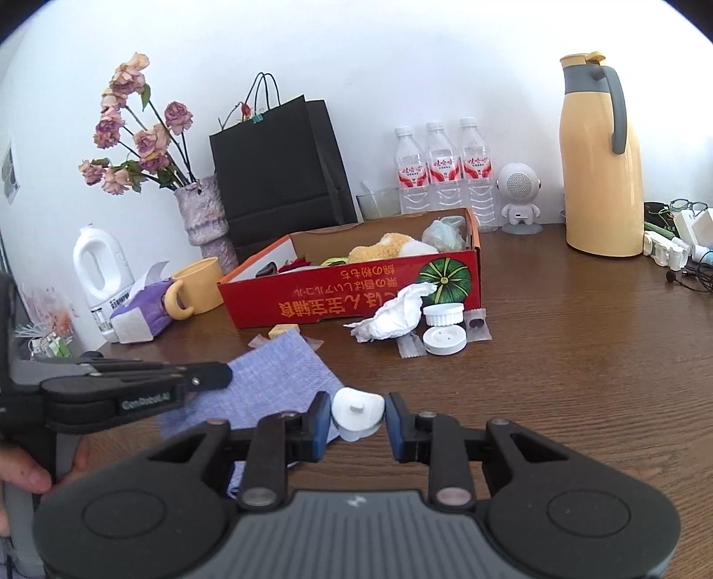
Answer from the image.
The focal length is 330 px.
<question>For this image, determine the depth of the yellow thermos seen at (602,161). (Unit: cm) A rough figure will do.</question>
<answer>33 cm</answer>
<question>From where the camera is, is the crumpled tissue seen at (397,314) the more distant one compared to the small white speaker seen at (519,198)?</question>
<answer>nope</answer>
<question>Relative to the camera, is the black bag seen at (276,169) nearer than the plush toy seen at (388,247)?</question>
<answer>nope</answer>
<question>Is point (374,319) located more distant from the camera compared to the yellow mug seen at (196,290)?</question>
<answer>nope</answer>
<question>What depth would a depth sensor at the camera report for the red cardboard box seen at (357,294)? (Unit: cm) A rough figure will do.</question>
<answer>37 cm</answer>
